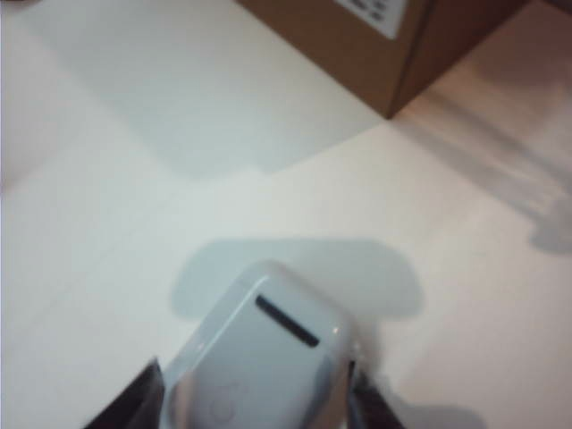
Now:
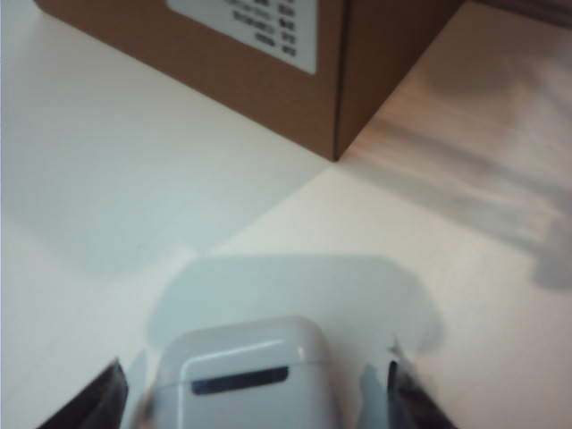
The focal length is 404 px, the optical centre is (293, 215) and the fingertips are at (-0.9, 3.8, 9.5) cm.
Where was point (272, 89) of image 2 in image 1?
[351, 46]
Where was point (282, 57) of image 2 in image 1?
[368, 20]
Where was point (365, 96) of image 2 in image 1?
[427, 68]
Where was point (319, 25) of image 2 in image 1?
[407, 0]
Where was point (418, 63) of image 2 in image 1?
[476, 49]
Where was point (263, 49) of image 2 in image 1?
[353, 10]
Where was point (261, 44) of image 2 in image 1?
[353, 6]
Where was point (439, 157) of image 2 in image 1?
[476, 132]
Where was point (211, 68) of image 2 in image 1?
[301, 19]
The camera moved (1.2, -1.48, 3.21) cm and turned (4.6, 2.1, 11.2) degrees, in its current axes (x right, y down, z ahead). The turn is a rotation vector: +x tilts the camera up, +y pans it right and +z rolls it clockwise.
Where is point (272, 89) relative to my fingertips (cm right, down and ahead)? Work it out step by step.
In image 1: (351, 46)
Lens distortion: small
With the camera's turn undone = (351, 46) rotated by (-4.6, -2.1, -11.2) degrees = (305, 77)
Parallax in x = 305 - 272 = 33 px
Pixels from centre = 305 - 293 = 12 px
Depth = (focal length * move right - pixels from centre * move ahead) / parallax = (404 * 1.2 - 12 * 3.21) / 33 = (484.8 - 38.52) / 33 = 446.28 / 33 = 13.5 cm
Right of the camera = (x - centre x) * depth / focal length = (272 - 293) * 13.5 / 404 = -0.7 cm
Down from the camera = (y - centre y) * depth / focal length = (89 - 215) * 13.5 / 404 = -4.2 cm
From the fingertips = (right, down, depth) - fingertips = (-0.7, -4.2, 13.5) - (-0.9, 3.8, 9.5) = (0.2, -8.0, 4.0) cm
If I closed now, would that point be between the fingertips? no
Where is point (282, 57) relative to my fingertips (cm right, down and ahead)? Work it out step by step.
In image 1: (368, 20)
Lens distortion: small
With the camera's turn undone = (368, 20) rotated by (-4.6, -2.1, -11.2) degrees = (316, 50)
Parallax in x = 316 - 282 = 34 px
Pixels from centre = 316 - 293 = 23 px
Depth = (focal length * move right - pixels from centre * move ahead) / parallax = (404 * 1.2 - 23 * 3.21) / 34 = (484.8 - 73.83) / 34 = 410.97 / 34 = 12.1 cm
Right of the camera = (x - centre x) * depth / focal length = (282 - 293) * 12.1 / 404 = -0.3 cm
Down from the camera = (y - centre y) * depth / focal length = (57 - 215) * 12.1 / 404 = -4.7 cm
From the fingertips = (right, down, depth) - fingertips = (-0.3, -4.7, 12.1) - (-0.9, 3.8, 9.5) = (0.6, -8.5, 2.6) cm
If I closed now, would that point be between the fingertips? no
